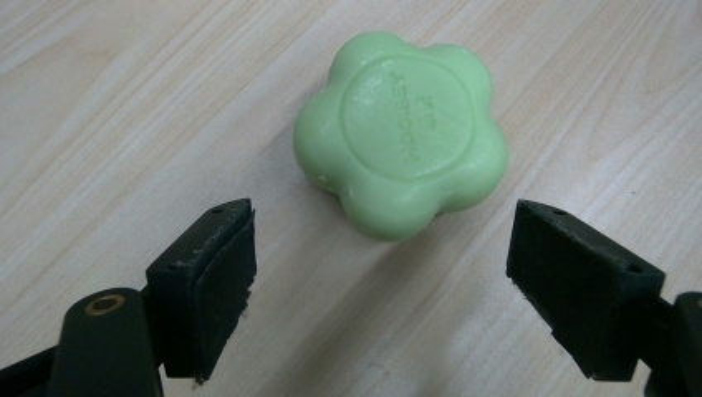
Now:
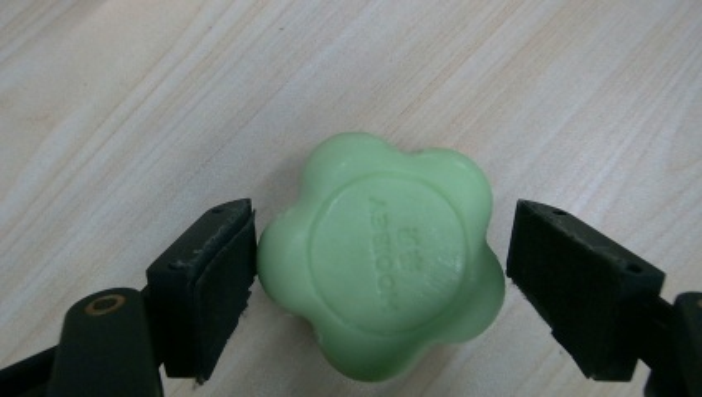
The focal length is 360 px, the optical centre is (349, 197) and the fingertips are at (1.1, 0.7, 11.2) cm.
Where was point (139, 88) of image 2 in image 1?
[187, 28]
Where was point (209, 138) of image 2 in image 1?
[245, 68]
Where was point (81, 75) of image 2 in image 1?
[138, 18]
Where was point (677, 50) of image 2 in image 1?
out of view
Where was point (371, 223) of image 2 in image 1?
[392, 92]
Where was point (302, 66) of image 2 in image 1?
[325, 11]
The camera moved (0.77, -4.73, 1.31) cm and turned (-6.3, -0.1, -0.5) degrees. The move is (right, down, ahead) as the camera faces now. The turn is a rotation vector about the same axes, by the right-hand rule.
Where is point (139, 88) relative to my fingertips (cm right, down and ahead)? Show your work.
In image 1: (187, 28)
Lens distortion: small
Without the rotation = (187, 28) rotated by (6.3, 0.1, 0.5) degrees = (180, -25)
Shift in y = -25 − 88 = -113 px
Pixels from centre = -25 − 197 = -222 px
Depth = (focal length × move down − pixels from centre × move ahead) / shift = (360 × (-4.73) − (-222) × 1.31) / (-113) = (-1702.8 − (-290.82)) / (-113) = -1411.98 / (-113) = 12.5 cm
Right of the camera = (x − centre x) × depth / focal length = (139 − 349) × 12.5 / 360 = -7.3 cm
Down from the camera = (y − centre y) × depth / focal length = (88 − 197) × 12.5 / 360 = -3.8 cm
From the fingertips = (right, down, depth) − fingertips = (-7.3, -3.8, 12.5) − (1.1, 0.7, 11.2) = (-8.4, -4.5, 1.3) cm
If I closed now, would that point be between the fingertips? no
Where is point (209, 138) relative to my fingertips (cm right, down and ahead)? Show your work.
In image 1: (245, 68)
Lens distortion: small
Without the rotation = (245, 68) rotated by (6.3, 0.1, 0.5) degrees = (242, 20)
Shift in y = 20 − 138 = -118 px
Pixels from centre = 20 − 197 = -177 px
Depth = (focal length × move down − pixels from centre × move ahead) / shift = (360 × (-4.73) − (-177) × 1.31) / (-118) = (-1702.8 − (-231.87)) / (-118) = -1470.93 / (-118) = 12.5 cm
Right of the camera = (x − centre x) × depth / focal length = (209 − 349) × 12.5 / 360 = -4.9 cm
Down from the camera = (y − centre y) × depth / focal length = (138 − 197) × 12.5 / 360 = -2.0 cm
From the fingertips = (right, down, depth) − fingertips = (-4.9, -2.0, 12.5) − (1.1, 0.7, 11.2) = (-6.0, -2.7, 1.3) cm
If I closed now, would that point be between the fingertips? no
